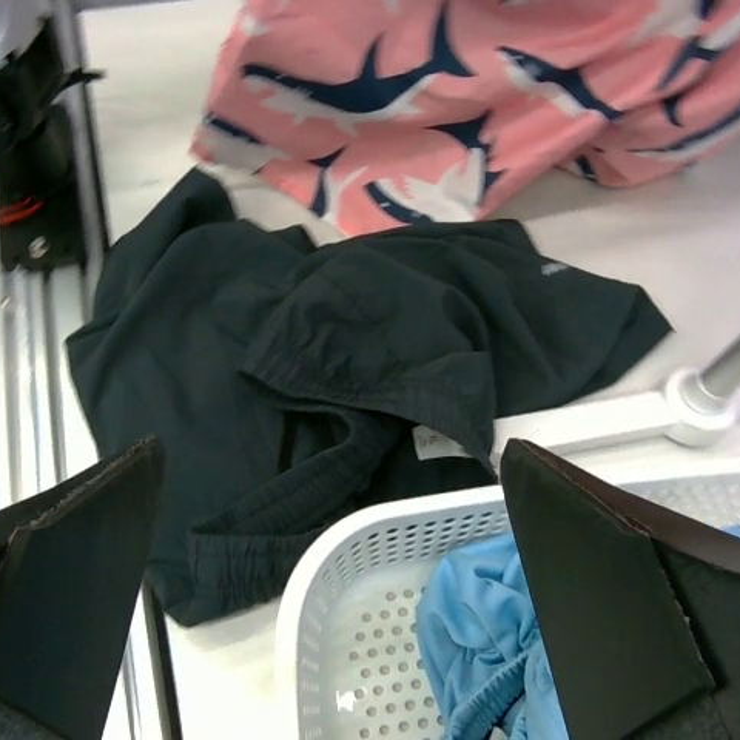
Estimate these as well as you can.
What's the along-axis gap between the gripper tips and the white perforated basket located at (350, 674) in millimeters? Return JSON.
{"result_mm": 16}
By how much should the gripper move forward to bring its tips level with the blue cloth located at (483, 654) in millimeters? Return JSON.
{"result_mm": 21}
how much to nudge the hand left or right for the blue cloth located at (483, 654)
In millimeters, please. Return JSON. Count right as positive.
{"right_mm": 87}
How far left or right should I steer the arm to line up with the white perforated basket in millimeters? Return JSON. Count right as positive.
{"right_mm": 10}
